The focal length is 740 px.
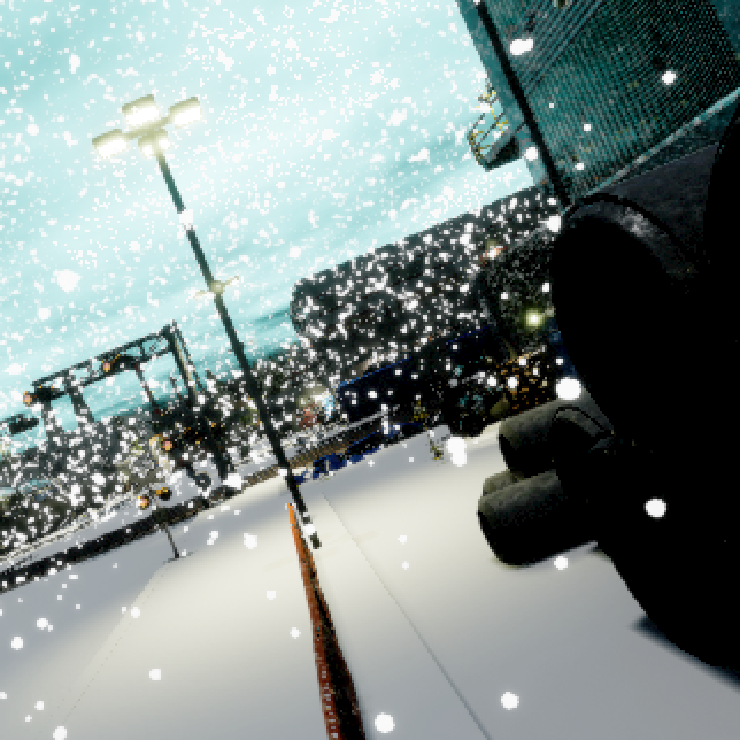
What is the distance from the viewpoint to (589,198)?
5.43 m

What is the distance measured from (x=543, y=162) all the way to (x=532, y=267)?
14.3 feet

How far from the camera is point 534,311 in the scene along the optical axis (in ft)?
80.6

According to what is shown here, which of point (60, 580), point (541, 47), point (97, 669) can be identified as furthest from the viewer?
point (60, 580)

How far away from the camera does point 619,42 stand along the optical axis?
1542 cm

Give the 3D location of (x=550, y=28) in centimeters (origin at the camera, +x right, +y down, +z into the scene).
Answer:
(377, -750, 1739)

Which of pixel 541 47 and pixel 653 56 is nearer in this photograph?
pixel 653 56

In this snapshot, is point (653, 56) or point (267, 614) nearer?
point (267, 614)

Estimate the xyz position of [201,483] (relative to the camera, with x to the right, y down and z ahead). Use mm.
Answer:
(-7977, 5333, 33122)

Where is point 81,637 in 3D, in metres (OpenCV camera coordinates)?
(-6.91, 6.42, 16.46)

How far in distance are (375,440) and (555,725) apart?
27.9 meters

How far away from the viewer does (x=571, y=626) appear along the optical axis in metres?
7.93

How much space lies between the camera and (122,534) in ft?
122

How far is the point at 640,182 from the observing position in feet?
17.0

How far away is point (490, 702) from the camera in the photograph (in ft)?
22.5

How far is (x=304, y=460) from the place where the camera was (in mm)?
38977

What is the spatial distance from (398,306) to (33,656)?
214ft

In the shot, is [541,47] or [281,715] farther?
[541,47]

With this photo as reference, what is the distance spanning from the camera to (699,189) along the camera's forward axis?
4.92m

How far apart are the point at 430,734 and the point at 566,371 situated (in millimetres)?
13409

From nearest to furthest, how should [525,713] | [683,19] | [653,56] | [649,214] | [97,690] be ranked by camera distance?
[649,214]
[525,713]
[97,690]
[683,19]
[653,56]

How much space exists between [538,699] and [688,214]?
4209 millimetres

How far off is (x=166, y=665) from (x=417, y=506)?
741cm
